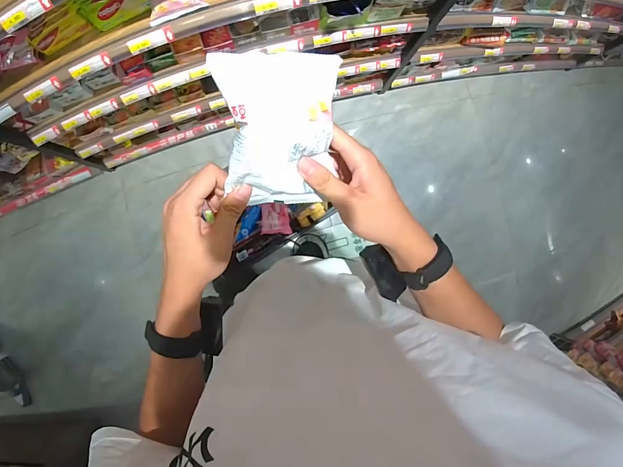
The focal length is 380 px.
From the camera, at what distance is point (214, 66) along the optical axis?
0.961 feet

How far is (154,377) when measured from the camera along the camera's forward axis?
0.363m

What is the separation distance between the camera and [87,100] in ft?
2.819

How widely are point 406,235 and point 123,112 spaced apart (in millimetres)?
1072

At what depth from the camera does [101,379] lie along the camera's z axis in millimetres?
1492

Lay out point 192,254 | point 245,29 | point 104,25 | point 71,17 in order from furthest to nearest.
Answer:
point 245,29
point 104,25
point 71,17
point 192,254

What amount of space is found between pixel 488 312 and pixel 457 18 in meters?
0.900

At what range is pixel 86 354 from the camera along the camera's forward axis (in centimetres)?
149.5

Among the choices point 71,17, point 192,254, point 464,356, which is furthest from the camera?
point 71,17

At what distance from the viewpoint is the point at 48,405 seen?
1434 mm

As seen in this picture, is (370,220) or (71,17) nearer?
(370,220)

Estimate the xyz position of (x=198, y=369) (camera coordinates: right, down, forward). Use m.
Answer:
(-0.126, 0.153, 0.388)

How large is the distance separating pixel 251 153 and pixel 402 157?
4.347 ft

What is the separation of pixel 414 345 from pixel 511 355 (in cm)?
9.3

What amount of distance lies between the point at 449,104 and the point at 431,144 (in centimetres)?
21.0

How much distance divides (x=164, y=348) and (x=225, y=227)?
0.147 meters

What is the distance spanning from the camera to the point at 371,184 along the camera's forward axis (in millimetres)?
349

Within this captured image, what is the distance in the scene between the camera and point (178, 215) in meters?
0.339

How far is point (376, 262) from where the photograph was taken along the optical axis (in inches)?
16.92

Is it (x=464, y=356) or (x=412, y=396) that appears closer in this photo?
(x=412, y=396)

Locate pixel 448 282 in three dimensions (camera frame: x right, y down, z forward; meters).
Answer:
(0.149, 0.052, 0.385)

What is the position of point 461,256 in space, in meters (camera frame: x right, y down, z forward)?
(0.677, 0.100, 1.592)

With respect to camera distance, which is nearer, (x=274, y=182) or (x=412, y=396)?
(x=412, y=396)
